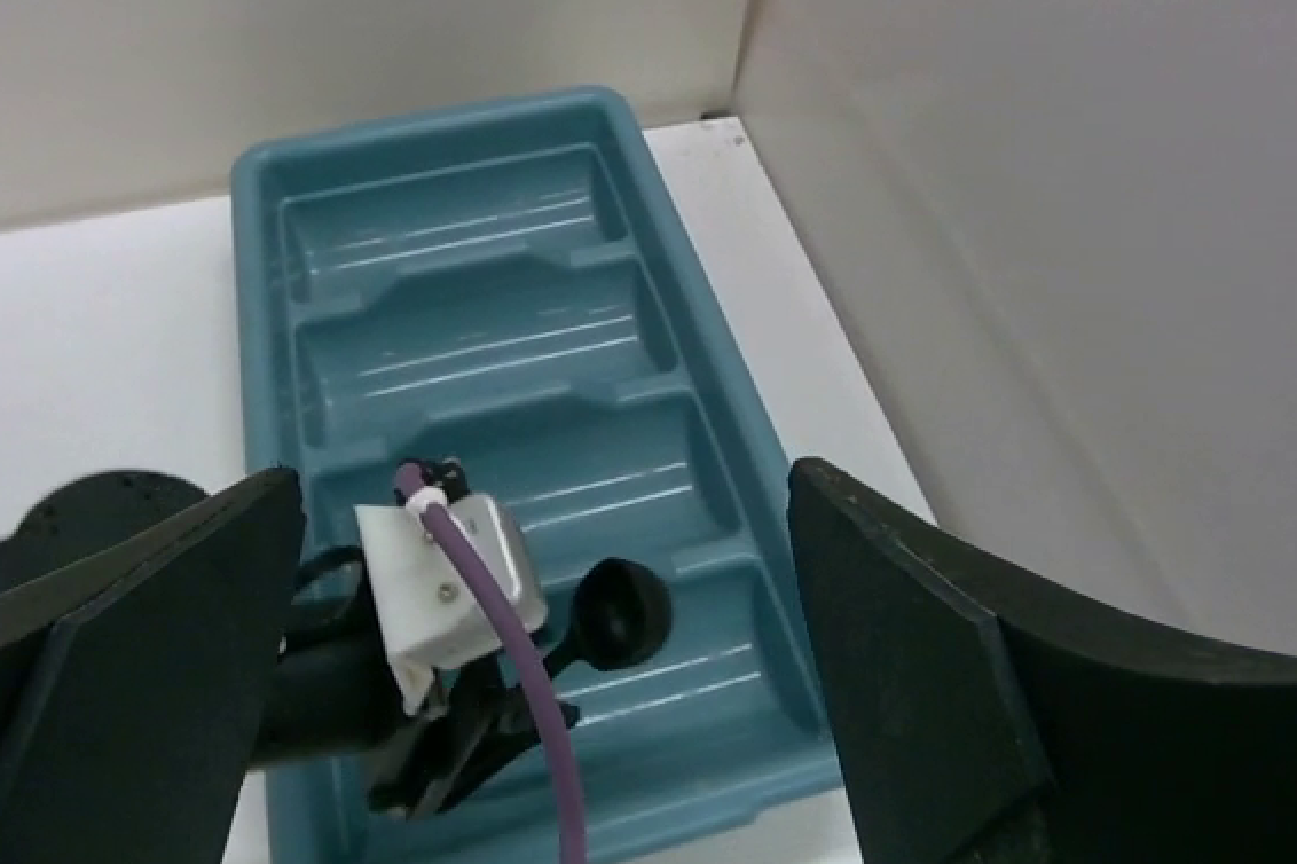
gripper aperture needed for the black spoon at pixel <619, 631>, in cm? 4.1 cm
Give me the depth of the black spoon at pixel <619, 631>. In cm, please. 37.6 cm
